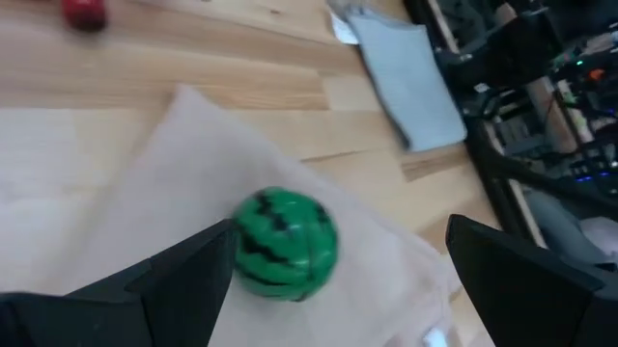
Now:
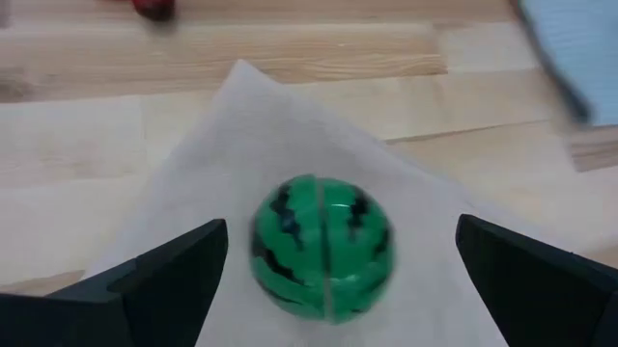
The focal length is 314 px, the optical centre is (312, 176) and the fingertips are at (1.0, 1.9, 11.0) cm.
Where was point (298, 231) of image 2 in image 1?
[288, 230]
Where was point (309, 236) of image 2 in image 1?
[297, 233]
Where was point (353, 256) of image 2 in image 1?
[326, 245]
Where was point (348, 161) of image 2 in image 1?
[278, 177]
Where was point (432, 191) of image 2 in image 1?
[335, 198]
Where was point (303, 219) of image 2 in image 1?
[291, 220]
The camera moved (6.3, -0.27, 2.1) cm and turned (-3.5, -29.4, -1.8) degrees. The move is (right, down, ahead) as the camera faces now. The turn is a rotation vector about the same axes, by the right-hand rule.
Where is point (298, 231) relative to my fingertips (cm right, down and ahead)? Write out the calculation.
Same point in image 1: (288, 230)
Lens distortion: small
Corrected for the turn = (288, 230) rotated by (3.5, 29.4, 1.8) degrees = (456, 216)
Disparity in x = 456 - 298 = 158 px
Pixels from centre = 456 - 312 = 144 px
Depth = (focal length * move right - pixels from centre * move ahead) / disparity = (314 * 6.3 - 144 * 2.1) / 158 = (1978.2 - 302.4) / 158 = 1675.8 / 158 = 10.6 cm
Right of the camera = (x - centre x) * depth / focal length = (298 - 312) * 10.6 / 314 = -0.5 cm
Down from the camera = (y - centre y) * depth / focal length = (231 - 176) * 10.6 / 314 = 1.9 cm
Offset = (right, down, depth) - fingertips = (-0.5, 1.9, 10.6) - (1.0, 1.9, 11.0) = (-1.5, 0.0, -0.4) cm
Between the fingers? yes
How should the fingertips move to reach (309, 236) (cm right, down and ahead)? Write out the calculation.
Same point in image 1: (297, 233)
Lens distortion: small
Corrected for the turn = (297, 233) rotated by (3.5, 29.4, 1.8) degrees = (467, 221)
Disparity in x = 467 - 309 = 158 px
Pixels from centre = 467 - 312 = 155 px
Depth = (focal length * move right - pixels from centre * move ahead) / disparity = (314 * 6.3 - 155 * 2.1) / 158 = (1978.2 - 325.5) / 158 = 1652.7 / 158 = 10.5 cm
Right of the camera = (x - centre x) * depth / focal length = (309 - 312) * 10.5 / 314 = -0.1 cm
Down from the camera = (y - centre y) * depth / focal length = (236 - 176) * 10.5 / 314 = 2.0 cm
Offset = (right, down, depth) - fingertips = (-0.1, 2.0, 10.5) - (1.0, 1.9, 11.0) = (-1.1, 0.1, -0.5) cm
Between the fingers? yes
